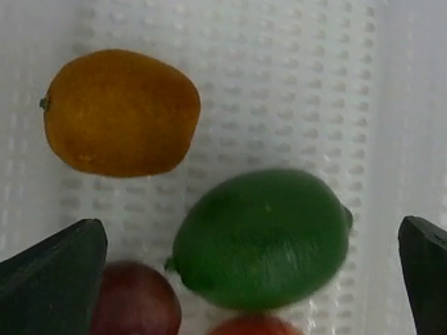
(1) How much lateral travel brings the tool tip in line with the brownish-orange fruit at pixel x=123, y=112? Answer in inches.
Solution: left 2.1 in
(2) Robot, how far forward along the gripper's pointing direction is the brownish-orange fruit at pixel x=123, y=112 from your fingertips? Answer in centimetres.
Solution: approximately 7.4 cm
